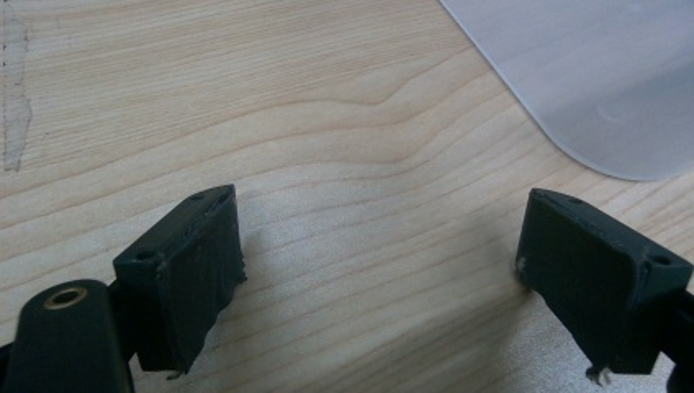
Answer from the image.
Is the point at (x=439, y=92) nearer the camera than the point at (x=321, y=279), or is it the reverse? The point at (x=321, y=279).
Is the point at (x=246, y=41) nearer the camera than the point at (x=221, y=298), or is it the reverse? The point at (x=221, y=298).
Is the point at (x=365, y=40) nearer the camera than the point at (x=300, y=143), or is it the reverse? The point at (x=300, y=143).
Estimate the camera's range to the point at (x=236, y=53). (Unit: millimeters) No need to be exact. Approx. 168 mm.
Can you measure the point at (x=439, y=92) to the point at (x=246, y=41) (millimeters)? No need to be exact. Approx. 96 mm.
